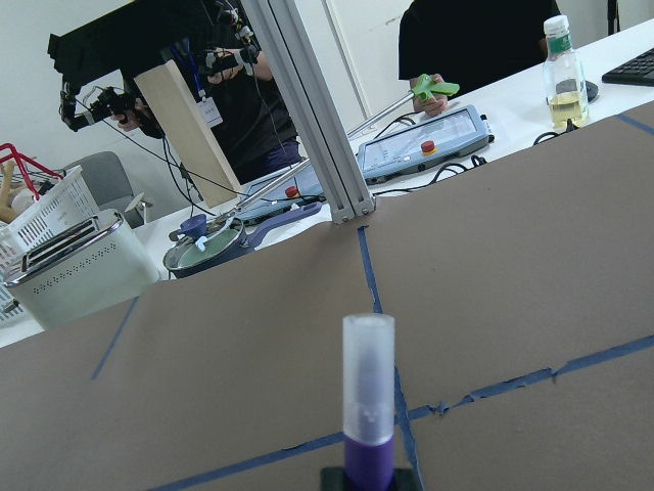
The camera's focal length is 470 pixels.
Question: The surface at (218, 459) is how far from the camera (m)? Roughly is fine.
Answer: around 0.44 m

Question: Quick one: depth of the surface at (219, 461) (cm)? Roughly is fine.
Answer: around 43 cm

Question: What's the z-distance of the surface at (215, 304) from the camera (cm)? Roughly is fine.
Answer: around 68 cm

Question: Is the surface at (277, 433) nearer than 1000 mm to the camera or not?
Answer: yes

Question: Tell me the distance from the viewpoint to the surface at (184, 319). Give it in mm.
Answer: around 680 mm

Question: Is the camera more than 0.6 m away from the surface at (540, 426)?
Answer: no

